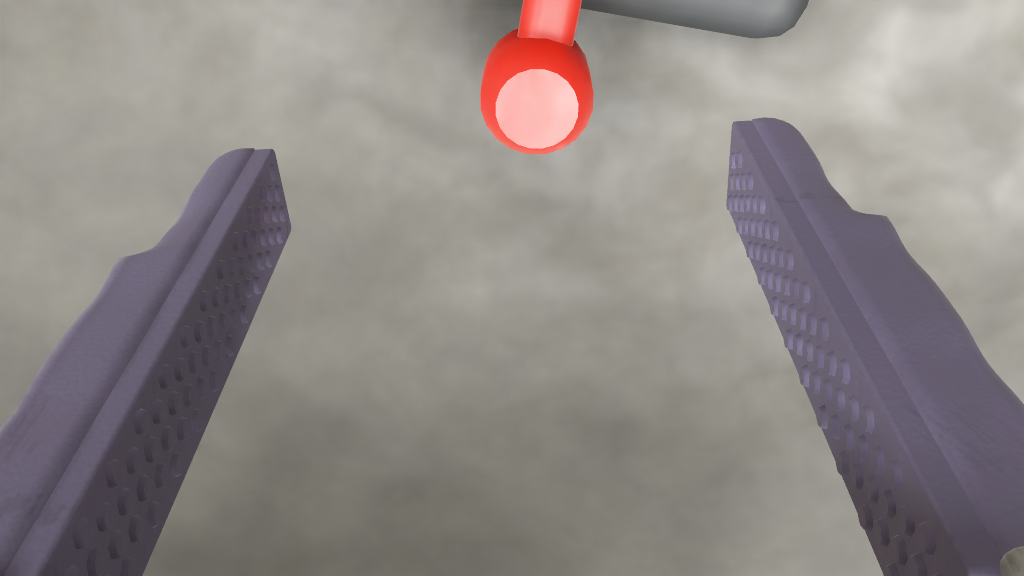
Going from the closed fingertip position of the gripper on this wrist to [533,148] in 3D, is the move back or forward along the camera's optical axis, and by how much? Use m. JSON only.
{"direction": "forward", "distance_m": 0.058}

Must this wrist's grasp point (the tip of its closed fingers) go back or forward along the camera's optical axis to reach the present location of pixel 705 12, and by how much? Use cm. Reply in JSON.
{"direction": "forward", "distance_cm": 7.3}

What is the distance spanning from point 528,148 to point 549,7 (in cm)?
3.4

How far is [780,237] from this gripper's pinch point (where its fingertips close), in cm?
5.5

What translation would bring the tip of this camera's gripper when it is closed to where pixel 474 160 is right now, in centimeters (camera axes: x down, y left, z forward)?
(-2.0, 1.1, 12.4)

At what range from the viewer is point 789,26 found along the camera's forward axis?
24.5 cm

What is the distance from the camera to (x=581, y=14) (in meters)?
0.267

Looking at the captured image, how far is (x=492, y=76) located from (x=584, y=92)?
0.022 metres

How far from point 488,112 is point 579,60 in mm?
25

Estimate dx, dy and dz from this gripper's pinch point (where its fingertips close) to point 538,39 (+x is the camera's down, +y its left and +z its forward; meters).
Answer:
(-0.040, -0.008, 0.055)

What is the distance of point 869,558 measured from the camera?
37.8 cm

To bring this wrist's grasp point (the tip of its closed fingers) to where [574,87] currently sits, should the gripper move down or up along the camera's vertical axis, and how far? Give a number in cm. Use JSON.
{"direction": "up", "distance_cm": 2.7}

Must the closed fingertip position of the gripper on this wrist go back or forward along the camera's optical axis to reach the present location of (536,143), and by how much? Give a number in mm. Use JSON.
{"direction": "forward", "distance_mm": 57}

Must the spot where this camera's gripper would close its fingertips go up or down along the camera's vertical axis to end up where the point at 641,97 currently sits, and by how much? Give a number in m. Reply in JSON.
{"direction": "up", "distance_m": 0.038}

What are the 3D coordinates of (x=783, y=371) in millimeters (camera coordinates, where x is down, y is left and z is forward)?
(30, -98, 331)

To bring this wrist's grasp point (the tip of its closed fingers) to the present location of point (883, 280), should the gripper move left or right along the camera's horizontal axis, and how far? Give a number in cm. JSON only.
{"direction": "right", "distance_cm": 4.7}

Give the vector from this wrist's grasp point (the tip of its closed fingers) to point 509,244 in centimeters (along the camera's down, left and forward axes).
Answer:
(0.6, -0.1, 13.9)

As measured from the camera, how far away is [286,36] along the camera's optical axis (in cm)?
27.2

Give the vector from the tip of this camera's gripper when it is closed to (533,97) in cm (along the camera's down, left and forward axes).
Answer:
(-2.5, -0.7, 5.1)

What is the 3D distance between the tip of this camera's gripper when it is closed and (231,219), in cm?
5.0
